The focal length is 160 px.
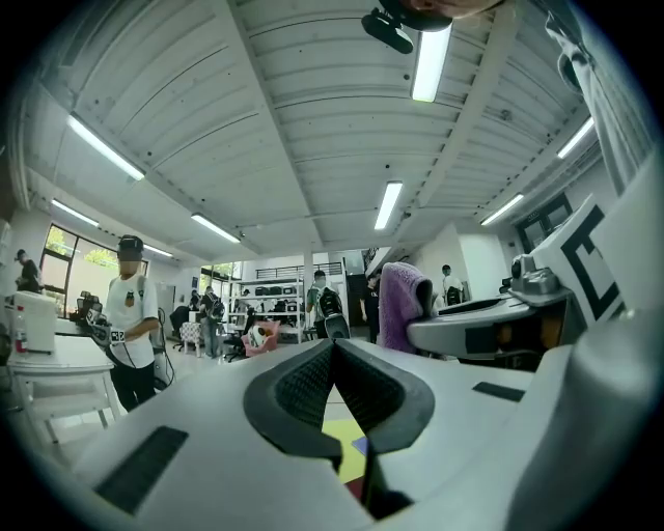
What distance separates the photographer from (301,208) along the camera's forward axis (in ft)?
10.067

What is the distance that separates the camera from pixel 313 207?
3169mm

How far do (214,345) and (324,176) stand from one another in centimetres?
463.2

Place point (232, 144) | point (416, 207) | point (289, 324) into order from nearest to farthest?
point (232, 144), point (416, 207), point (289, 324)

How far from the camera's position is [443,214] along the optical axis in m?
3.427

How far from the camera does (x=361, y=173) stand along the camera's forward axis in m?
2.346

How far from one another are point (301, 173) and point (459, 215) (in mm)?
4091

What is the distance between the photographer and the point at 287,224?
362.4 centimetres

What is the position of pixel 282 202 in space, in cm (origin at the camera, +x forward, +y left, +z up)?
(287.6, 96.1, 116.2)

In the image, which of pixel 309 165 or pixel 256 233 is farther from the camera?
pixel 256 233

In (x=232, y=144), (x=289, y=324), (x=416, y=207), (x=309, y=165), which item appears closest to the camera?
(x=232, y=144)

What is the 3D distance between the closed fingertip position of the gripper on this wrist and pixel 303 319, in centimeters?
445.7

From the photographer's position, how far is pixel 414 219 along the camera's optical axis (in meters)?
3.639

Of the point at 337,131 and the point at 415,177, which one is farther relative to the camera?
the point at 415,177

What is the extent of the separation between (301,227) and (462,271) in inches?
171.12

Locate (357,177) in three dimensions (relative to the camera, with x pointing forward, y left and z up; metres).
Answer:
(2.432, -0.431, 1.422)

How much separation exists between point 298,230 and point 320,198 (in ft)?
4.302

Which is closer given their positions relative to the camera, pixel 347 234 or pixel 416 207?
pixel 416 207

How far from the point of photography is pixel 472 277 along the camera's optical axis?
3.173 metres

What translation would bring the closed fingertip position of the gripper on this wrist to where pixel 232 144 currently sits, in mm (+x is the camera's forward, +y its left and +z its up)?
(1447, 1305, 1596)

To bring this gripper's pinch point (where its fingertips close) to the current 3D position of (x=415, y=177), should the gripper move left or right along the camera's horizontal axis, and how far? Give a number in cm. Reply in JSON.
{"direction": "right", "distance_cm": 148.9}

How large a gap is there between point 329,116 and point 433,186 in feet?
6.814

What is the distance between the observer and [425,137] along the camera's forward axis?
162.2 cm

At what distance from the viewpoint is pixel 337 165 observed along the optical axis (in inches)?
85.16

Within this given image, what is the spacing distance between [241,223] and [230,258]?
82.04 inches

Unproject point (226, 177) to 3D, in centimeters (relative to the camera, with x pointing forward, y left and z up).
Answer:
(206.0, 169.2, 135.8)

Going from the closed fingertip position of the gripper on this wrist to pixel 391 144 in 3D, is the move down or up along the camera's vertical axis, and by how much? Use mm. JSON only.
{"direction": "up", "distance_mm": 1693}
